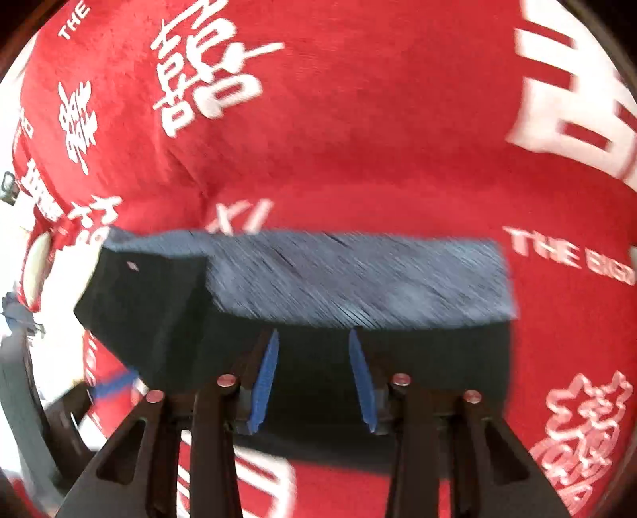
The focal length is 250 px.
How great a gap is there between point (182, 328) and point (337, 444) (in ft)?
0.592

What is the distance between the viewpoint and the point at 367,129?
170 millimetres

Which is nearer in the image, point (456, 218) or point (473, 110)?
point (473, 110)

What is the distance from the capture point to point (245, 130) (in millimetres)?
197

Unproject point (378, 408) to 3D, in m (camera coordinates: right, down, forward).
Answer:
(0.021, 0.044, 0.068)

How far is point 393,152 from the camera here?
0.187 meters

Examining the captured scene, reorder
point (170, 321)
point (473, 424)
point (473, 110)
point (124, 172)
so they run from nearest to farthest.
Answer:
point (473, 424) → point (473, 110) → point (170, 321) → point (124, 172)

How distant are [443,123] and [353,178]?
0.108 meters

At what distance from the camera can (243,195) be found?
0.290m

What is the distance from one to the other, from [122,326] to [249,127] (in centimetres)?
30.1

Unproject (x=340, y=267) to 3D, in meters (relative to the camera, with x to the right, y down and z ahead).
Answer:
(0.020, -0.003, 0.178)

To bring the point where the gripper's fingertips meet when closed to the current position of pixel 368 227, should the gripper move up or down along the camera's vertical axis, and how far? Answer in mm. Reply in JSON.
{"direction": "up", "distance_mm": 76}

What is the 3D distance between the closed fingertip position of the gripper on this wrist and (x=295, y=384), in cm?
5.7

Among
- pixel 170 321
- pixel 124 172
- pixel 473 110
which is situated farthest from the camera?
pixel 124 172

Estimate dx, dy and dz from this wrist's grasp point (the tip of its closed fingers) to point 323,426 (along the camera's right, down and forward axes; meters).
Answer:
(0.006, 0.072, 0.019)

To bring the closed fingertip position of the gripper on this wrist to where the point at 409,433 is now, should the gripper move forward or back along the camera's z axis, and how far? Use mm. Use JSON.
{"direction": "back", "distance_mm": 77}

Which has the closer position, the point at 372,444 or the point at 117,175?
the point at 372,444

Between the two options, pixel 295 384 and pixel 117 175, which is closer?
pixel 295 384

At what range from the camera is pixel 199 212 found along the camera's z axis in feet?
1.090

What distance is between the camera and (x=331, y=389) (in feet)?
0.506

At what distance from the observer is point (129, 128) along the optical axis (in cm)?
21.8

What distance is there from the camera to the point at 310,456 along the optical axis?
0.146m

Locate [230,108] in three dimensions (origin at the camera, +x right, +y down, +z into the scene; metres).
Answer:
(-0.074, -0.144, 0.174)

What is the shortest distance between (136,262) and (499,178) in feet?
1.470

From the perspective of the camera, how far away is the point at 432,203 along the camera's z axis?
19.9 centimetres

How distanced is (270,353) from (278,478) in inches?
5.58

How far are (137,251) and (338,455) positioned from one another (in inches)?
13.75
